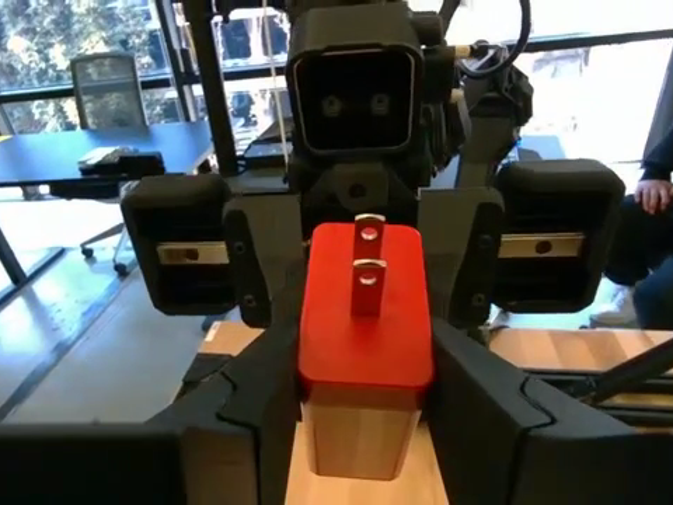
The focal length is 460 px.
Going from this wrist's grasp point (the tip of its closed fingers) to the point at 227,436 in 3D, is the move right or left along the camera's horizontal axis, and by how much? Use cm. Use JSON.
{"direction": "left", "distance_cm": 1.7}

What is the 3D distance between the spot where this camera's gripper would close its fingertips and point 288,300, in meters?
0.036

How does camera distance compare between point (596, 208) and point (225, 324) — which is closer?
point (596, 208)

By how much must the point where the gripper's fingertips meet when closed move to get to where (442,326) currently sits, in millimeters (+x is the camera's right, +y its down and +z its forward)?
(18, -4, -10)

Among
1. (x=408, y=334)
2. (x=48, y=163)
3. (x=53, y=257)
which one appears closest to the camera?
(x=408, y=334)

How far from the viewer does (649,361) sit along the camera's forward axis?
52.0 centimetres

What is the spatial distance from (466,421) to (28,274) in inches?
126.99

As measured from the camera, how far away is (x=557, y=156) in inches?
44.67

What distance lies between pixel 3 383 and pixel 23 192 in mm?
2232

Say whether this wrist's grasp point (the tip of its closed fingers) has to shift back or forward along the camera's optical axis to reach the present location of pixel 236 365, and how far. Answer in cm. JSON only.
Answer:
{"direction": "back", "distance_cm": 3.3}

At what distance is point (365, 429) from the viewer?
0.098 meters

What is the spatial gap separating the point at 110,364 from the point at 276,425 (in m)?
2.233

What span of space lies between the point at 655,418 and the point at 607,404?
0.160 feet

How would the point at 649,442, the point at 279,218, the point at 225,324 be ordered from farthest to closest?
the point at 225,324 → the point at 279,218 → the point at 649,442

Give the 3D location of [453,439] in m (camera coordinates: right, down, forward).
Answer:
(0.021, 0.034, 0.082)

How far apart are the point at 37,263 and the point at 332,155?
3217mm

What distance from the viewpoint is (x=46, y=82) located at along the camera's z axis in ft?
10.701

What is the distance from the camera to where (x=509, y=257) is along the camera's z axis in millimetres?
188

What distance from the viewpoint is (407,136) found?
0.184 metres

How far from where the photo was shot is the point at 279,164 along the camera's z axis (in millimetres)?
1028

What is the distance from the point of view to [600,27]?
2.859 metres

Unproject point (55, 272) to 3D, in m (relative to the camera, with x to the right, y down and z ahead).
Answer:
(-1.754, 0.127, 2.725)

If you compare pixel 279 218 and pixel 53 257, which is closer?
pixel 279 218

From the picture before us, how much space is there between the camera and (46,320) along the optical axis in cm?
230.5

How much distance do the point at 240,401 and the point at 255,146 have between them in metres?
1.070

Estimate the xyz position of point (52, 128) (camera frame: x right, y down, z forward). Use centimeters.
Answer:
(-222.4, -97.2, 342.6)
